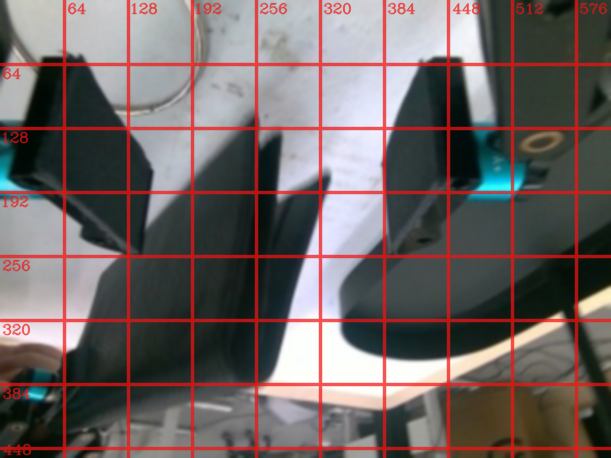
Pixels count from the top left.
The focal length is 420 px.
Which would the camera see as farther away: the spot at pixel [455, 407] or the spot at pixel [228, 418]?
The spot at pixel [228, 418].
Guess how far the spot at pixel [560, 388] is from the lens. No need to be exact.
2.46 meters.
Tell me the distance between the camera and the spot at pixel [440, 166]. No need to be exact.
0.07 meters.
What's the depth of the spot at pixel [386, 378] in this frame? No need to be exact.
0.53 meters.
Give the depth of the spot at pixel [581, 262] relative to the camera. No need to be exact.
0.32 meters.
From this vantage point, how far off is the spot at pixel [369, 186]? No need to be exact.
0.26 meters.
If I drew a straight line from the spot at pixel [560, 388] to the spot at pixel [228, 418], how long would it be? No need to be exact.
2.15 meters.
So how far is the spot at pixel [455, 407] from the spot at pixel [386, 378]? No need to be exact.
2.28 meters.
